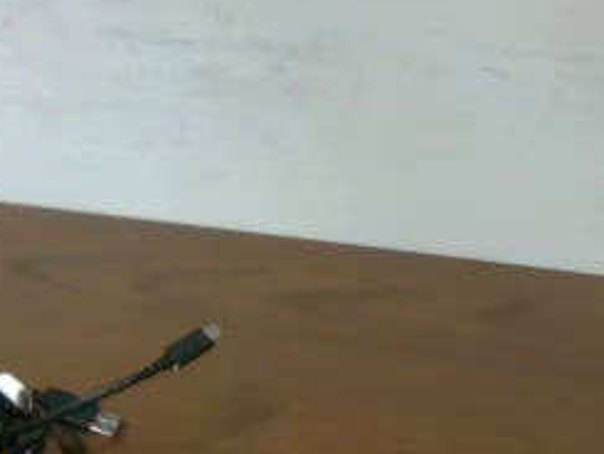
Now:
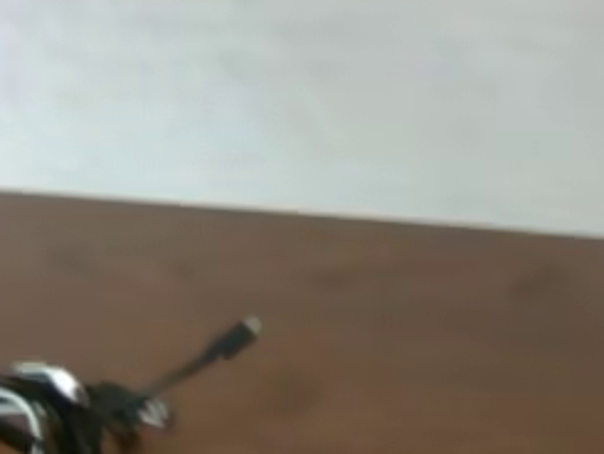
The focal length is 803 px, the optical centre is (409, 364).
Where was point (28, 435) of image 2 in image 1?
out of view
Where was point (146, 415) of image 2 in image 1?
[95, 425]
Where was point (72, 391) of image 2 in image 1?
[17, 395]
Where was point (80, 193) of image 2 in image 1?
[42, 204]
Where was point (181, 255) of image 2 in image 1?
[143, 269]
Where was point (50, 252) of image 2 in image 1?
[7, 261]
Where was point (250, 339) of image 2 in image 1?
[207, 346]
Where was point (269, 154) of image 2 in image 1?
[240, 173]
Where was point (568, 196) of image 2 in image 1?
[539, 228]
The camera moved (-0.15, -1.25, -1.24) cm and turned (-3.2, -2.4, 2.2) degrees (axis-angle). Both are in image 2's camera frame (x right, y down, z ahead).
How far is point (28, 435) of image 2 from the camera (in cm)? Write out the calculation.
Match in image 1: out of view, so can't triangulate
Depth by eye ≈ 40.4 cm
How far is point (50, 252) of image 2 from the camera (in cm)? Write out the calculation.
Match in image 1: (7, 261)
Lens distortion: small
Corrected for the turn = (7, 261) rotated by (3.2, 2.4, -2.2) degrees = (41, 232)
Disparity in y = 232 - 252 = -20 px
Pixels from centre = 232 - 364 = -132 px
Depth = (focal length × move down - pixels from centre × move ahead) / disparity = (803 × (-1.25) - (-132) × (-1.24)) / (-20) = (-1003.75 - 163.68) / (-20) = -1167.43 / (-20) = 58.4 cm
